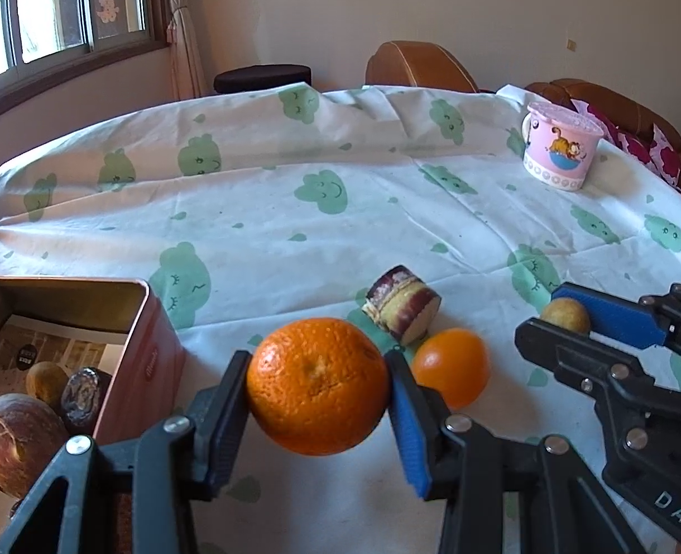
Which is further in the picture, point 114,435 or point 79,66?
point 79,66

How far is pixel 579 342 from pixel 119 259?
270 mm

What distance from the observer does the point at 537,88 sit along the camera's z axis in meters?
1.900

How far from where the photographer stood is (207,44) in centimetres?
187.5

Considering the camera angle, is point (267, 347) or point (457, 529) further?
point (267, 347)

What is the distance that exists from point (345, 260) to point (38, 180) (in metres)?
0.344

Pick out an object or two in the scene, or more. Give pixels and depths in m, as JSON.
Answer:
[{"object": "green-patterned white cloth", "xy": [328, 214], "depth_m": 0.262}, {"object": "pink cartoon cup", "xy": [560, 153], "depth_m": 0.311}, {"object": "open pink tin", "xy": [144, 332], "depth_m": 0.120}]

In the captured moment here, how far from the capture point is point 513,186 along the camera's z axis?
0.322 m

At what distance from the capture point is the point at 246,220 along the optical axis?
9.93 inches

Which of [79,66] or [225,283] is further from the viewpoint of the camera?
[79,66]

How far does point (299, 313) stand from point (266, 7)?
8.109 feet

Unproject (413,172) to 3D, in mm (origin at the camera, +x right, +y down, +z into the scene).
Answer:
(73, -102, 321)

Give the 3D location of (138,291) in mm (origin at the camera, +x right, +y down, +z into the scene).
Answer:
(-92, 7, 137)

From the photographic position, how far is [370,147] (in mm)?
340

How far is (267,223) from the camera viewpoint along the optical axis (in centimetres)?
25.0

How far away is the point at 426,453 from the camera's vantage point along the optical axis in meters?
0.071

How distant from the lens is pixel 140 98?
4.866 ft

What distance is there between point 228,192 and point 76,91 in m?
1.450
